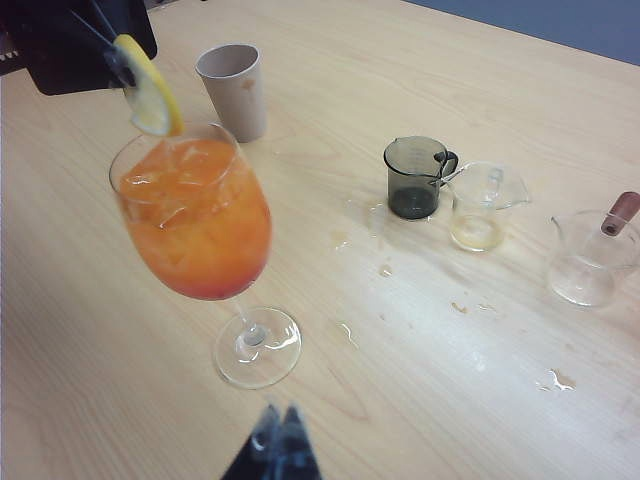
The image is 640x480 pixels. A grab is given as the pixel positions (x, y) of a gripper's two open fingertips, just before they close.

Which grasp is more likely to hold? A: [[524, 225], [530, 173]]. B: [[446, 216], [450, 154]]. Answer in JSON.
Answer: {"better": "B", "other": "slips"}

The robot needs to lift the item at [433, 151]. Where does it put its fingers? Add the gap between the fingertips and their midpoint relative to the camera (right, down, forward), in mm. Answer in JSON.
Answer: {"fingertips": [[449, 210], [459, 161]], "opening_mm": 72, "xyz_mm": [125, -53, 443]}

